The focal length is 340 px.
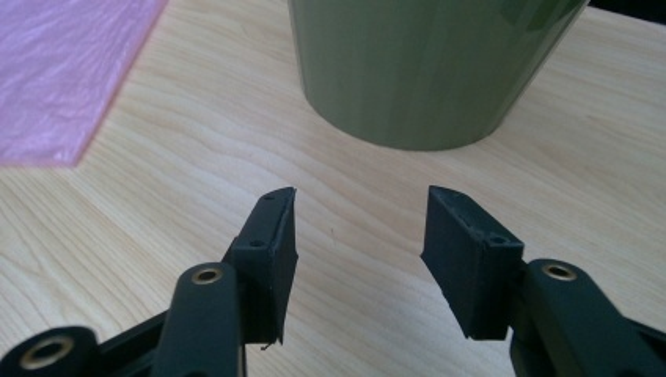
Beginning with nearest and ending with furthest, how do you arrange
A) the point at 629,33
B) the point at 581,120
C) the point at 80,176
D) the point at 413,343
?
the point at 413,343, the point at 80,176, the point at 581,120, the point at 629,33

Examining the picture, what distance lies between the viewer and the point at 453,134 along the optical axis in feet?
0.684

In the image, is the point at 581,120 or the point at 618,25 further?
the point at 618,25

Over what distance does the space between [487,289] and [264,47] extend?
274 millimetres

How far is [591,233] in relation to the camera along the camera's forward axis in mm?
188

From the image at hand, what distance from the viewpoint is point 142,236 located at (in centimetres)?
17.9

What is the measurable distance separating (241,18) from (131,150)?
0.177 metres

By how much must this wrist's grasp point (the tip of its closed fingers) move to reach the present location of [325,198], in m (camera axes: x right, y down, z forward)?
(-0.013, -0.001, 0.084)

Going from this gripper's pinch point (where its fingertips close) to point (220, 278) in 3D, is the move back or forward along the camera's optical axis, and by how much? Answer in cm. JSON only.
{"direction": "back", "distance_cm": 4.6}

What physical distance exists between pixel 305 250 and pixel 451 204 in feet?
0.337

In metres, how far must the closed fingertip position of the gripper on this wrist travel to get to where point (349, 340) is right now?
0.072

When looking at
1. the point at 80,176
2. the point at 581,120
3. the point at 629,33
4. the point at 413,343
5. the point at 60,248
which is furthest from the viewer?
the point at 629,33

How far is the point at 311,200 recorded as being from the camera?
195 millimetres

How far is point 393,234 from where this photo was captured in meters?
0.183

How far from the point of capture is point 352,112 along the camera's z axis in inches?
8.23

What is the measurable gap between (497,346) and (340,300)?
7.2cm

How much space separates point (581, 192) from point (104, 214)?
0.276 metres

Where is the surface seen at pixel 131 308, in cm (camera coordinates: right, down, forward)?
(-9.3, 5.6, 15.6)

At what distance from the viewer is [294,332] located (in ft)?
0.500

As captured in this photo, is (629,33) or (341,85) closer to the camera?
(341,85)

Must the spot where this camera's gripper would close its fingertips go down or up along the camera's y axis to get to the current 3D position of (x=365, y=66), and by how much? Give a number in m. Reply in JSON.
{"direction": "up", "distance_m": 0.069}

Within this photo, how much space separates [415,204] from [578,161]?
118 mm

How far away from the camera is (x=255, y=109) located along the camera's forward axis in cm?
24.1

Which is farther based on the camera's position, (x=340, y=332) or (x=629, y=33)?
(x=629, y=33)

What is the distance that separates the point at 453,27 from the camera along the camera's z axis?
0.482ft

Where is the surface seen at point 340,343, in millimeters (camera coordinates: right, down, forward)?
(3, 68, 150)

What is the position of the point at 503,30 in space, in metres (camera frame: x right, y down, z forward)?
(0.075, -0.069, 0.149)
